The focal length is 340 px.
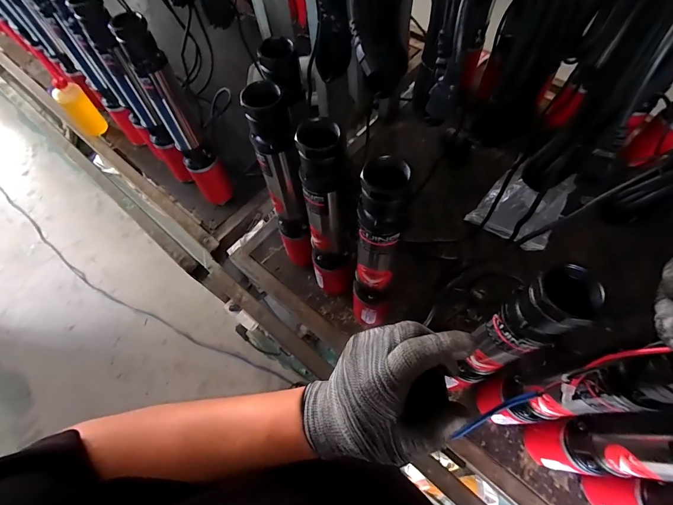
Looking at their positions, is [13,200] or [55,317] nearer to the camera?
[55,317]

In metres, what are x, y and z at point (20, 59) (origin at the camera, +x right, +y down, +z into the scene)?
(-1.156, -0.706, 1.235)

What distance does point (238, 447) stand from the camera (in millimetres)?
299

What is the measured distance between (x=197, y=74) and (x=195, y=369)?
1156 mm

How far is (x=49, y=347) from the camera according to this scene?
1.549 m

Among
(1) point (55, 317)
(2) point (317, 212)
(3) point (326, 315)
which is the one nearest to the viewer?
(2) point (317, 212)

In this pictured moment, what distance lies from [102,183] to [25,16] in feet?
1.527

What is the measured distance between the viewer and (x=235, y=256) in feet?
2.705

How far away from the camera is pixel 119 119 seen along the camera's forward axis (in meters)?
0.966

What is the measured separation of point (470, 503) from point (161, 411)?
54.6cm

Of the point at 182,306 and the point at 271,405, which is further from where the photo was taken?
the point at 182,306

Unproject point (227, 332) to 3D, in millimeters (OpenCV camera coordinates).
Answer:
(-491, 362, 1524)

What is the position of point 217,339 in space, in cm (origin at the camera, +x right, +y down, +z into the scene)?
(-53.7, 39.1, 151.9)

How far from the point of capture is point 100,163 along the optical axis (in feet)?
6.025

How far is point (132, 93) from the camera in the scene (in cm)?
73.4

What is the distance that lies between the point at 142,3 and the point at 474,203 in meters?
1.577

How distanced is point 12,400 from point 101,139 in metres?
1.273

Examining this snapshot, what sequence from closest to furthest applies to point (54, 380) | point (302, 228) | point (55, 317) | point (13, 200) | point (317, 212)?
point (317, 212) < point (302, 228) < point (54, 380) < point (55, 317) < point (13, 200)

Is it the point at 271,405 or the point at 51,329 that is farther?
the point at 51,329

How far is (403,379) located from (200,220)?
80.3 cm

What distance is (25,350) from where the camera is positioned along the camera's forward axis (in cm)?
154.1

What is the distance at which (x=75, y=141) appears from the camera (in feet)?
5.788

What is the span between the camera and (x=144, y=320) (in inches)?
61.35
